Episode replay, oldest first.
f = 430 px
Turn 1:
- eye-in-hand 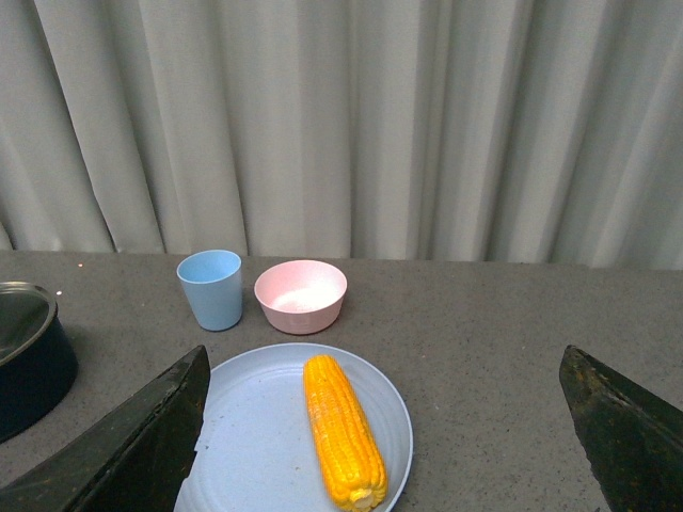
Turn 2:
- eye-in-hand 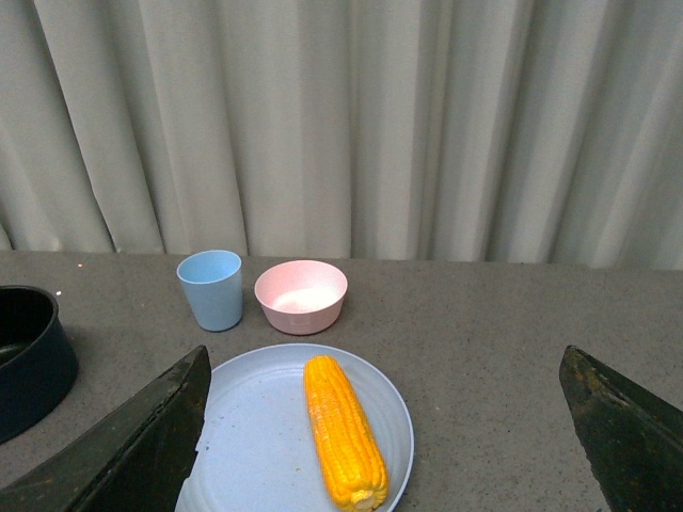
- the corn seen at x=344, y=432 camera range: 13.9 inches.
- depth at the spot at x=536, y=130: 23.8 inches.
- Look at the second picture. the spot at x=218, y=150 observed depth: 24.0 inches.
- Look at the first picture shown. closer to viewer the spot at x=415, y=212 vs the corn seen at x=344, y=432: The corn seen at x=344, y=432.
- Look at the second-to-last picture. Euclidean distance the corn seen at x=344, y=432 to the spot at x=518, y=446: 6.7 inches.
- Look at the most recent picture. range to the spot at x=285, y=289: 23.5 inches.
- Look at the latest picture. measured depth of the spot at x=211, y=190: 25.2 inches.
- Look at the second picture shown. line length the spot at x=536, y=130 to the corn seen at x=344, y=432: 19.6 inches.
